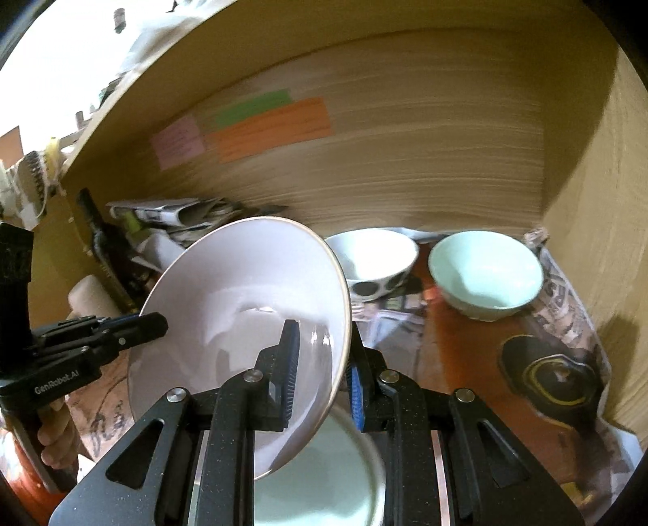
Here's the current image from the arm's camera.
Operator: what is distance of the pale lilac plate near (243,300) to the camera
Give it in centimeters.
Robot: ~17.6 centimeters
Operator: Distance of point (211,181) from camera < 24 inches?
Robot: yes
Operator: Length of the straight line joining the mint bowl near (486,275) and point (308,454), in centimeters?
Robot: ~30.1 centimeters
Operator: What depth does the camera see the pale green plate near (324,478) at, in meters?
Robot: ~0.144 meters
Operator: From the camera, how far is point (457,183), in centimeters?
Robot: ~30.3 centimeters
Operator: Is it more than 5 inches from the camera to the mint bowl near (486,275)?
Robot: yes
